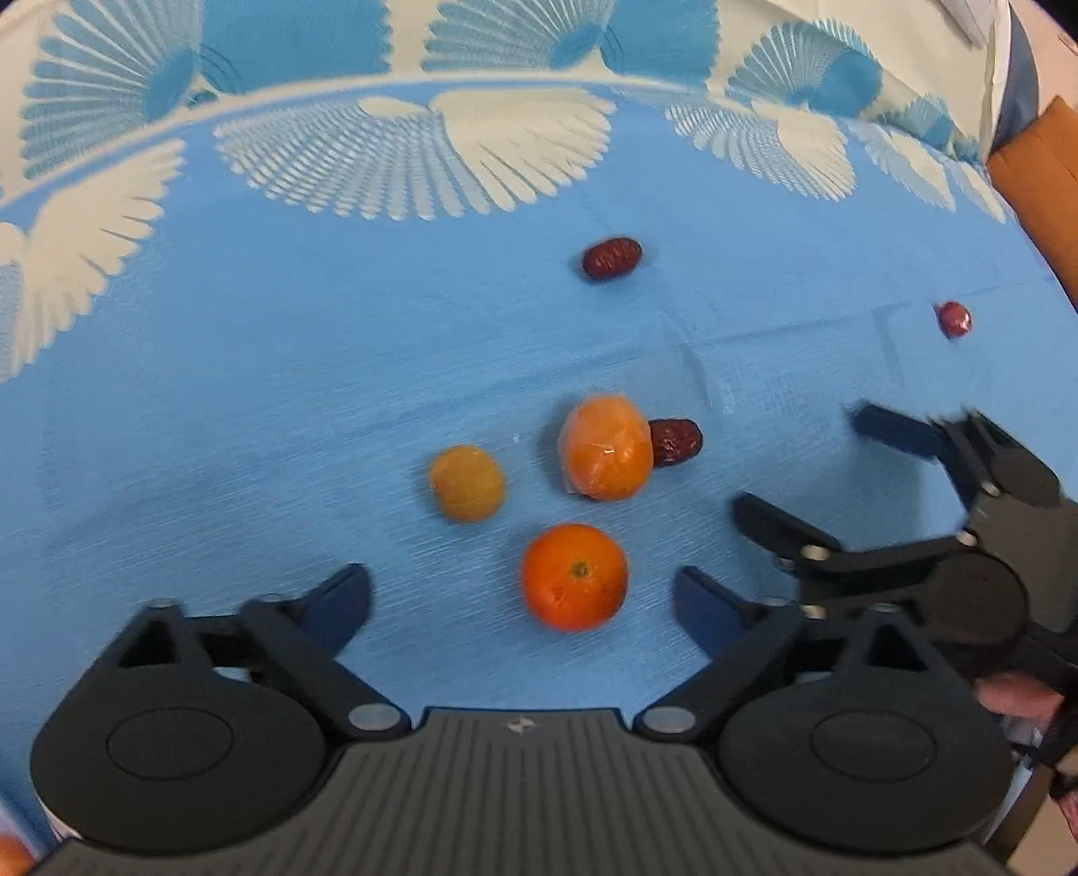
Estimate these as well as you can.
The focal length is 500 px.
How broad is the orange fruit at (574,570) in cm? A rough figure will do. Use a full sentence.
A grasp on the orange fruit at (574,570) requires a jaw opening of about 4 cm.
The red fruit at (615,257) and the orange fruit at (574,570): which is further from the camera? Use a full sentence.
In this photo, of the red fruit at (615,257) and the orange fruit at (574,570), the more distant one is the red fruit.
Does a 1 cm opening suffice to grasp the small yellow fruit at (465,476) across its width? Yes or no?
No.
